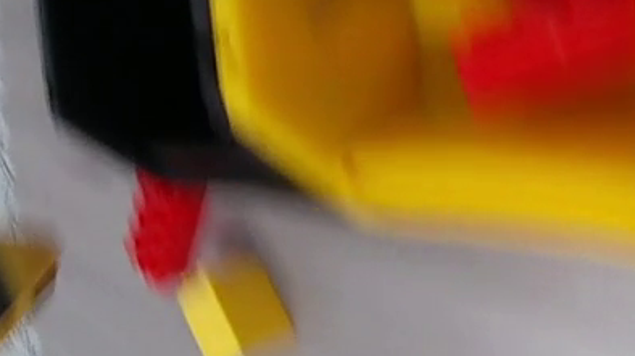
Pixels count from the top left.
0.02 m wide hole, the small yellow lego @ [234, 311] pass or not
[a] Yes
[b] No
[b] No
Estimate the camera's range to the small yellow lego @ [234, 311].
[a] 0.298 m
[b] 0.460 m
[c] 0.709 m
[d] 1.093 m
[a] 0.298 m
